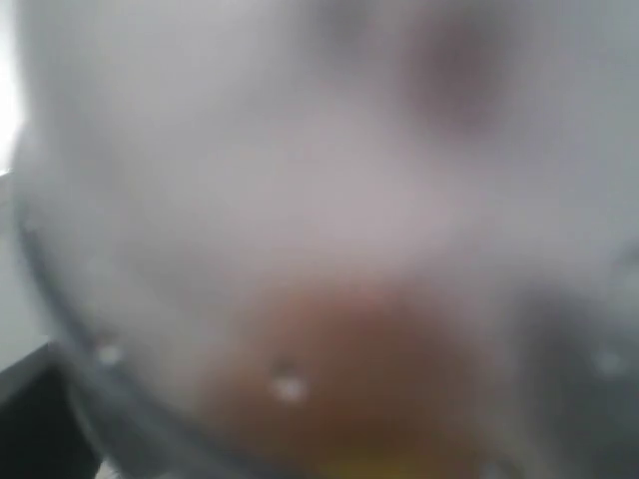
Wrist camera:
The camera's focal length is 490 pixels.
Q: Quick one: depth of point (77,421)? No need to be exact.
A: 10 cm
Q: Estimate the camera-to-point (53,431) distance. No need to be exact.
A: 9 cm
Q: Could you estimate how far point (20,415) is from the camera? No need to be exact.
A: 8 cm
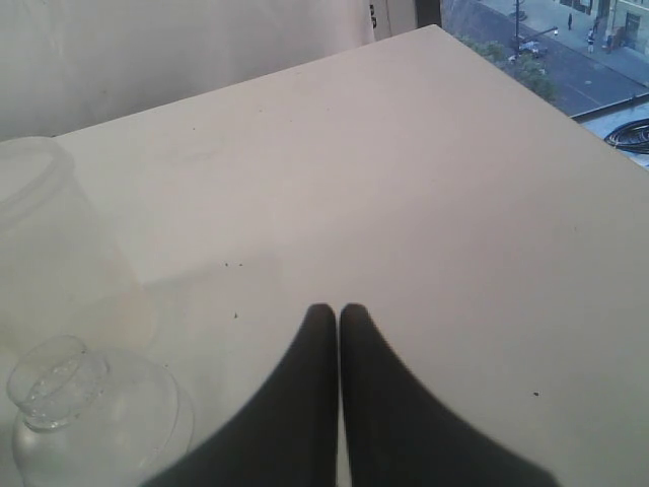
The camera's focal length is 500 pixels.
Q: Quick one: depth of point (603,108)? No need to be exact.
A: 160 cm
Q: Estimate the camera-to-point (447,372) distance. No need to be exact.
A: 30 cm
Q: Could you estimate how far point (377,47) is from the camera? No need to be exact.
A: 78 cm
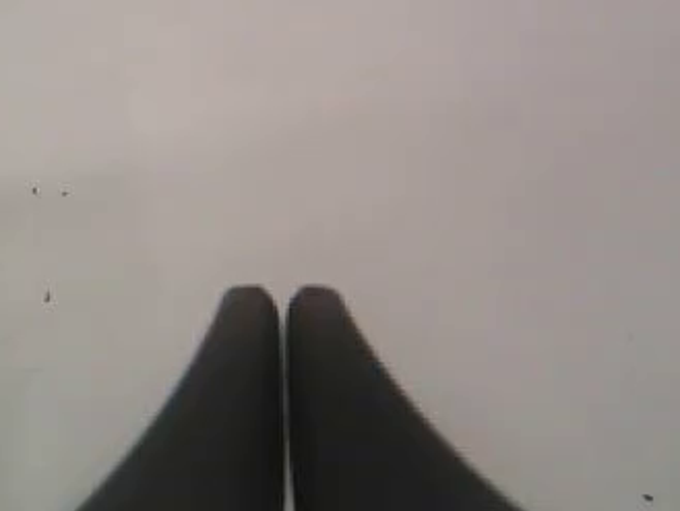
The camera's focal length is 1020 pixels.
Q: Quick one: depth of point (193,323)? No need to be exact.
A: 34 cm
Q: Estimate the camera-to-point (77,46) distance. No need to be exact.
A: 47 cm
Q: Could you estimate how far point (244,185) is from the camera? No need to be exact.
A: 39 cm
